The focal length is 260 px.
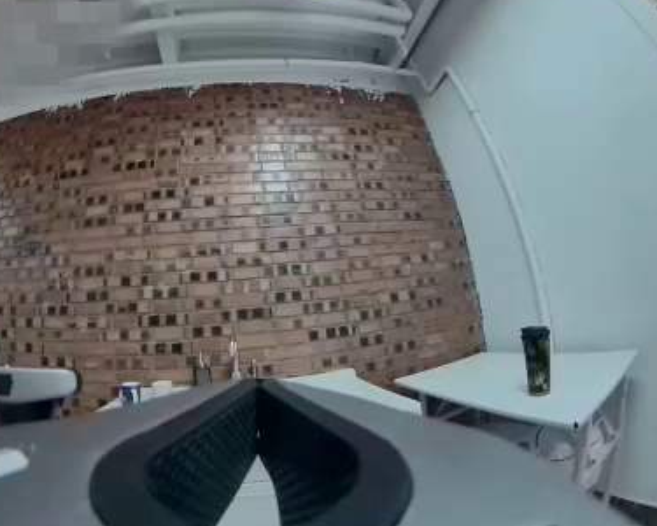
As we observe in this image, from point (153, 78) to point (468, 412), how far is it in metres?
2.279

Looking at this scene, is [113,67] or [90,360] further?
[113,67]

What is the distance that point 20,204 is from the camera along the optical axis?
0.794 meters

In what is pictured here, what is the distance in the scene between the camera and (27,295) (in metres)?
0.749

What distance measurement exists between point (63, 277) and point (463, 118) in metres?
2.257

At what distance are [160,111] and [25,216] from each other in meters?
0.955

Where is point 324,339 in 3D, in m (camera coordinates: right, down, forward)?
(-0.009, 0.336, 1.162)

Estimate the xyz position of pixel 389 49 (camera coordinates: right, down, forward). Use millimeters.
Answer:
(517, -1520, 1638)

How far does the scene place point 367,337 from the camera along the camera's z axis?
4.016 ft

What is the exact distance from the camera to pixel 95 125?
39.84 inches

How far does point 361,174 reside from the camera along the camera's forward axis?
1414 millimetres

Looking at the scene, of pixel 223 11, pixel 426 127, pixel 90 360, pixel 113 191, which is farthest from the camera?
pixel 426 127

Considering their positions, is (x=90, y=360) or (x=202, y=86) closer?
(x=90, y=360)

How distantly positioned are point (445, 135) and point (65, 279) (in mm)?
2236

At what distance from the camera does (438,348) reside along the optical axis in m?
1.331

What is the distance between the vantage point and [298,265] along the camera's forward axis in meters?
1.195

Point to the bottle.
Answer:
[536,358]

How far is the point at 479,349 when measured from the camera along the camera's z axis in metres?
1.411
